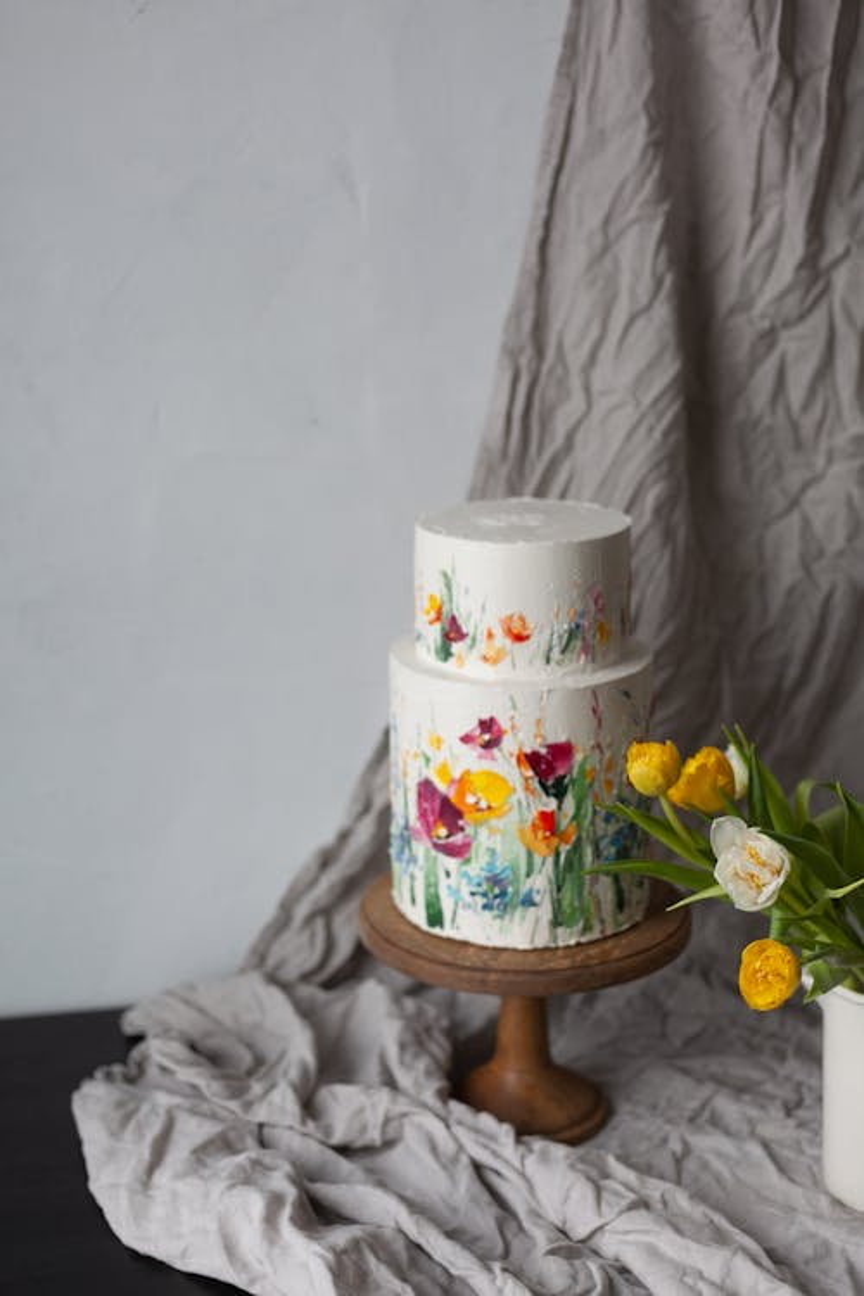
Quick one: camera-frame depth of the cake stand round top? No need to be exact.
Around 5 feet.

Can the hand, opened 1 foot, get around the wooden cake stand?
Yep

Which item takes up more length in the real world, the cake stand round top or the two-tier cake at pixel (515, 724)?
That's the two-tier cake.

